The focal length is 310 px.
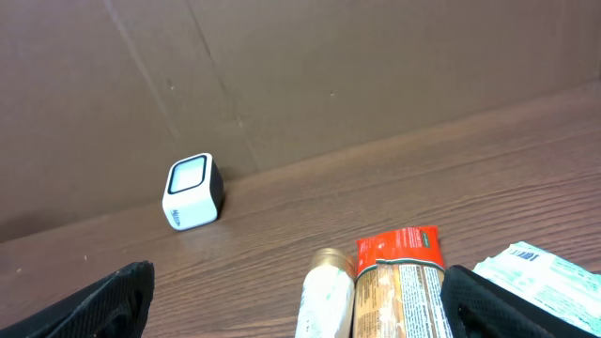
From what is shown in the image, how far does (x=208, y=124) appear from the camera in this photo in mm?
632

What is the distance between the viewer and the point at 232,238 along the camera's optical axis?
0.470 metres

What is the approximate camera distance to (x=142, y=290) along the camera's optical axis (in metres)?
0.090

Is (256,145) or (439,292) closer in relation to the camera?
(439,292)

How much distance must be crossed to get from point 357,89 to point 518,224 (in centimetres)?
35.5

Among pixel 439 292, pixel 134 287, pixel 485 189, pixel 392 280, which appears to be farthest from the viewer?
pixel 485 189

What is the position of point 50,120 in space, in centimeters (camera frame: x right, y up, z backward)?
(-53.7, 10.2, -65.5)

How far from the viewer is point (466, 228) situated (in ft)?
1.114

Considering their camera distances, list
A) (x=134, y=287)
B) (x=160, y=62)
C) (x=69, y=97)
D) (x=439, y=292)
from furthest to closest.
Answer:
(x=69, y=97) > (x=160, y=62) > (x=439, y=292) > (x=134, y=287)

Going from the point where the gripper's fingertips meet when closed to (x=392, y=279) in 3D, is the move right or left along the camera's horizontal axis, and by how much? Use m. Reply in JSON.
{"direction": "right", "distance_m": 0.086}

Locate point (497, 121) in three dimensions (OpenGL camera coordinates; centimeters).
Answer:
(35.0, 8.1, -53.1)

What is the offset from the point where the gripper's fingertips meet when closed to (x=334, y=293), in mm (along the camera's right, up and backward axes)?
(32, -74, -168)

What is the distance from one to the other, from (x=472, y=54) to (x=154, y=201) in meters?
0.725

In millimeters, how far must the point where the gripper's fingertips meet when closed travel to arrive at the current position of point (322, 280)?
195

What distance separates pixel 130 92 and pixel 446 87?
619mm

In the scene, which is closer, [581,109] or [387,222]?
[387,222]

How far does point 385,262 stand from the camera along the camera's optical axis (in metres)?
0.292

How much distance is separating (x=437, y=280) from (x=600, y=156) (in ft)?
0.983

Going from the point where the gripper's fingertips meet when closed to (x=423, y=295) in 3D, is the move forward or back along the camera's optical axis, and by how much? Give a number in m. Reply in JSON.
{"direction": "forward", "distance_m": 0.155}

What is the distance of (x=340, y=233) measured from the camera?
0.401 m

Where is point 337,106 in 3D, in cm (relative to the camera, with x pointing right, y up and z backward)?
(7.8, 12.0, -59.8)

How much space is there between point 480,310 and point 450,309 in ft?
0.052

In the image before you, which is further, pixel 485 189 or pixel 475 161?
pixel 475 161

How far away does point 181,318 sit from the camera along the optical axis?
13.99 inches

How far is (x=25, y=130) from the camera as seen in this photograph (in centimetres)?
67.2

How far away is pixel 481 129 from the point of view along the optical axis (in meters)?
0.526

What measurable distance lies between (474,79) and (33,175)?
99.3 cm
